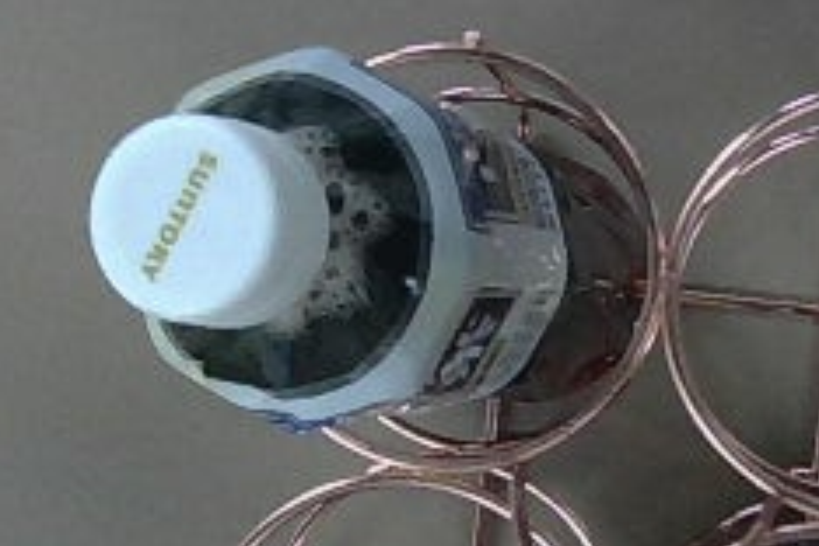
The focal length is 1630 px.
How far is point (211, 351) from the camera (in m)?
0.265
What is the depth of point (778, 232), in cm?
43.1
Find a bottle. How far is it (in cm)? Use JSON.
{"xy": [334, 250], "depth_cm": 25.3}
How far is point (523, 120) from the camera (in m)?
0.419
